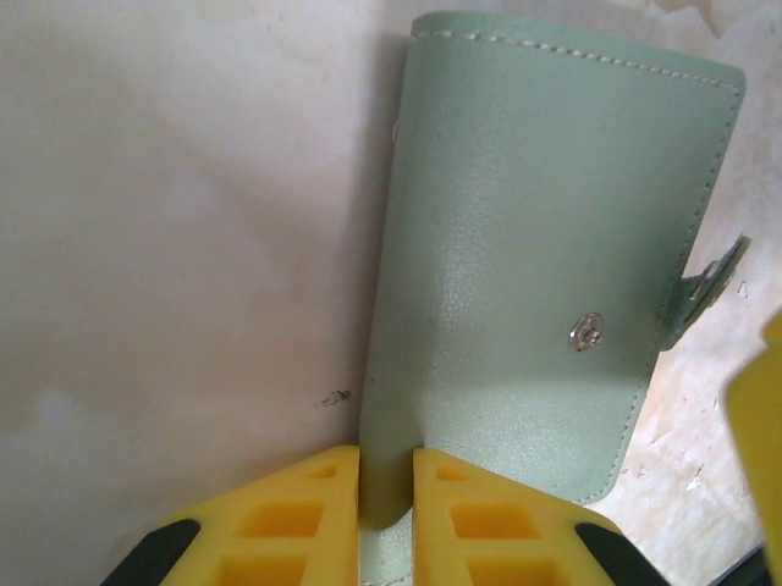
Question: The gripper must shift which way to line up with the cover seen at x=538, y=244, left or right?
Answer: That's right.

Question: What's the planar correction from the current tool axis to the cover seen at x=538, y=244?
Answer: Move the gripper 1.1 inches right and 1.7 inches up.

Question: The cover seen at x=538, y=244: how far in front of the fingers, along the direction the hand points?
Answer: It's 0.5 inches.

